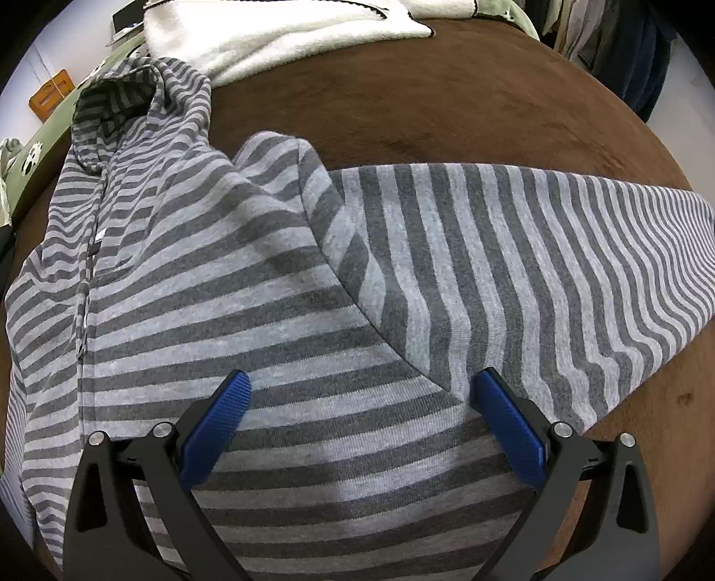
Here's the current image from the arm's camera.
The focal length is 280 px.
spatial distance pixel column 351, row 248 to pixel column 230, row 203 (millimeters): 63
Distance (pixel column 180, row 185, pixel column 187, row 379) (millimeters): 107
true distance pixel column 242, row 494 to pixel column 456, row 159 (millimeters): 207
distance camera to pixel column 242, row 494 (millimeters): 84
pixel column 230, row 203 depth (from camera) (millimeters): 115
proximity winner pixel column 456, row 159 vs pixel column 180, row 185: pixel column 180, row 185
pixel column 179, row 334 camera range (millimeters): 103
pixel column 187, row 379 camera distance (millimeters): 97
